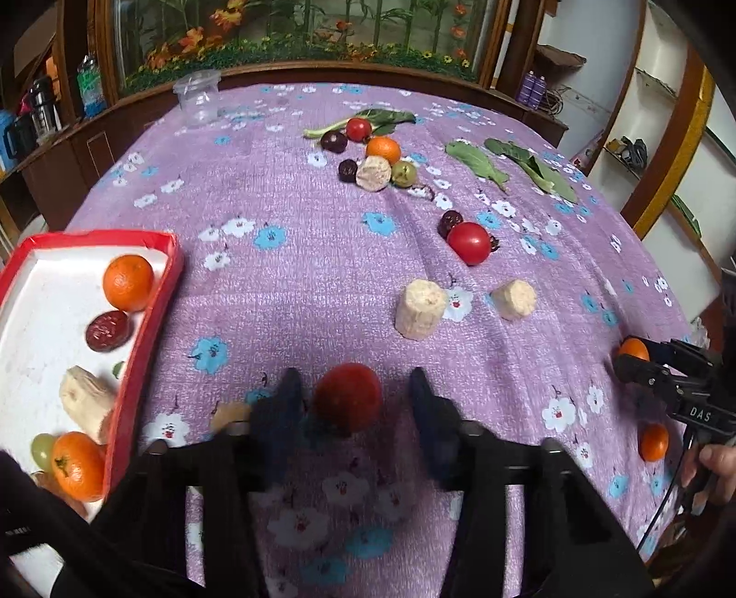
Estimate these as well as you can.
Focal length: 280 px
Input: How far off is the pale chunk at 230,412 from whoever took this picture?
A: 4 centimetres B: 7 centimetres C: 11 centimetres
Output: C
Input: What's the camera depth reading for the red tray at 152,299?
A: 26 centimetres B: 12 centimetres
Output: B
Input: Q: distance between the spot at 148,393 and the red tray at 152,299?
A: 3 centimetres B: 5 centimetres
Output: B
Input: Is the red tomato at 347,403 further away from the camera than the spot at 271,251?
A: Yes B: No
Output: B
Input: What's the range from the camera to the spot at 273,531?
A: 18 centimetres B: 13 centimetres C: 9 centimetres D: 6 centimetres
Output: C
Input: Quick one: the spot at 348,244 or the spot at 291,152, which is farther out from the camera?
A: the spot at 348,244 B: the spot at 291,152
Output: B
